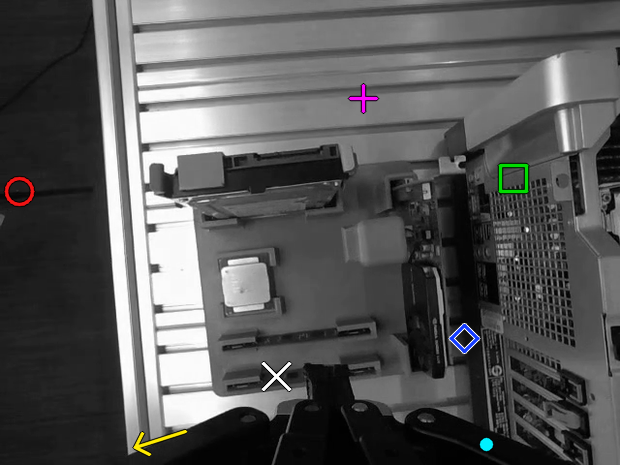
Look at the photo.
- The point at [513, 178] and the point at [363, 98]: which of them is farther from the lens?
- the point at [363, 98]
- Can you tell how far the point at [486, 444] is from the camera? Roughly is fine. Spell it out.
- three inches
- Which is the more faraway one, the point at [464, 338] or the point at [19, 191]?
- the point at [19, 191]
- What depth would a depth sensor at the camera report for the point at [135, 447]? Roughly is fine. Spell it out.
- fourteen inches
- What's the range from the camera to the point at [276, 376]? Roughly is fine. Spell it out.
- fourteen inches
